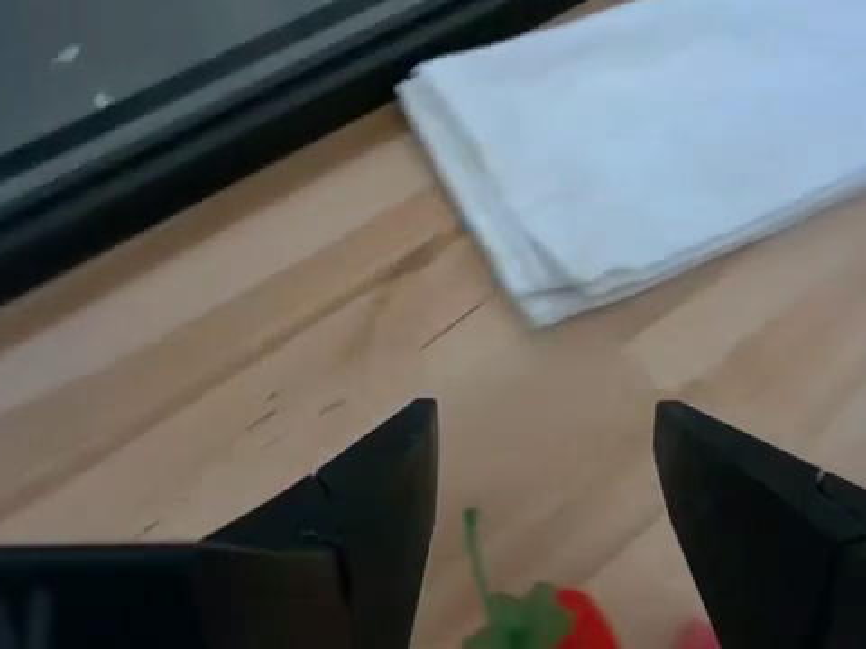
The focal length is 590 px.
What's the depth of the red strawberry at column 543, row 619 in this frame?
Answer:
Roughly 15.7 cm
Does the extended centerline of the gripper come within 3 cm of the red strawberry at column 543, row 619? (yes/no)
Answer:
No
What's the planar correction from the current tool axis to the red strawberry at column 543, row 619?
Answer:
Right: 0.3 cm, then down: 7.2 cm
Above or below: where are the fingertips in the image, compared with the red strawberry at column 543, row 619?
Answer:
Above
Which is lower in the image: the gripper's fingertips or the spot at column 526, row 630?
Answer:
The spot at column 526, row 630
